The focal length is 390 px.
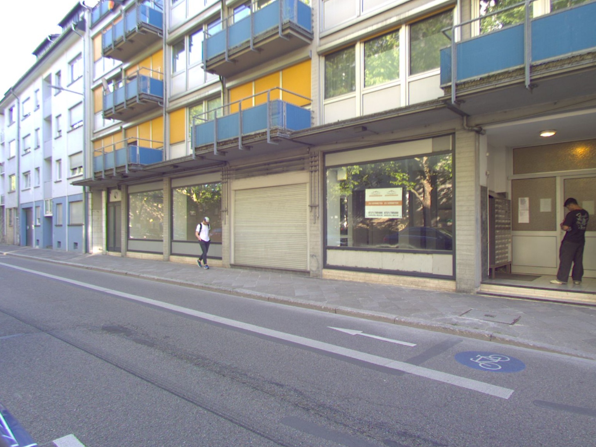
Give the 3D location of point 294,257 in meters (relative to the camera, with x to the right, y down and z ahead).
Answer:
(-0.09, 0.96, 11.15)

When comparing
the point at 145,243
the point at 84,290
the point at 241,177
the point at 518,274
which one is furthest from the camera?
the point at 145,243

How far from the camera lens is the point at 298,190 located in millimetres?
11091

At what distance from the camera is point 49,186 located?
87.0ft

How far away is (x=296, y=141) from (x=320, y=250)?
9.53 ft

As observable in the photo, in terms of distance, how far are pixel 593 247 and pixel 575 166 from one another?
180cm

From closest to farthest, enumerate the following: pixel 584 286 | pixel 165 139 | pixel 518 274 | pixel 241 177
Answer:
pixel 584 286 → pixel 518 274 → pixel 241 177 → pixel 165 139

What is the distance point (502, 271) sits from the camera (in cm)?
922

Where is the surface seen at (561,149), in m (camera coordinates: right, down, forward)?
(6.06, -1.65, 8.77)

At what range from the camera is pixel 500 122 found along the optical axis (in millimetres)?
7635

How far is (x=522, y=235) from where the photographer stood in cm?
933

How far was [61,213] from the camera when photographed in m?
24.6

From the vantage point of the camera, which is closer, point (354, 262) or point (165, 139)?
point (354, 262)

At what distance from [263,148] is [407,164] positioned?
3968 millimetres

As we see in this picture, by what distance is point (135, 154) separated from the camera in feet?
49.4

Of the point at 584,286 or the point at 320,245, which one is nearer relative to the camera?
the point at 584,286

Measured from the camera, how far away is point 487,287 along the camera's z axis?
780cm

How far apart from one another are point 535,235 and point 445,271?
2784 mm

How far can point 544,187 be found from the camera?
29.6 ft

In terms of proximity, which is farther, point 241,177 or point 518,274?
point 241,177

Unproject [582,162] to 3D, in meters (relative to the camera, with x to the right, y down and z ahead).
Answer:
(6.35, -1.32, 8.51)

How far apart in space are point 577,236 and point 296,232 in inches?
260

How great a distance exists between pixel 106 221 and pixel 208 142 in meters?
11.3
